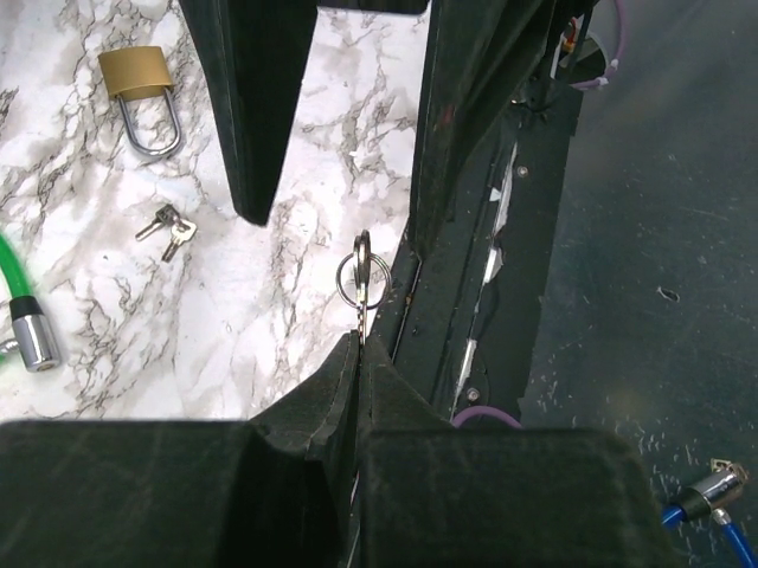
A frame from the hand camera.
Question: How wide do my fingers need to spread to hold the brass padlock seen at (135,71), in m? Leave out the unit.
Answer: 0.05

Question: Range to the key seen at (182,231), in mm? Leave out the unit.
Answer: 407

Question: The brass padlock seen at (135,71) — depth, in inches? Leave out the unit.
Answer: 17

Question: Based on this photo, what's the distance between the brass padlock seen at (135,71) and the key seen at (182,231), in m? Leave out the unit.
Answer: 0.16

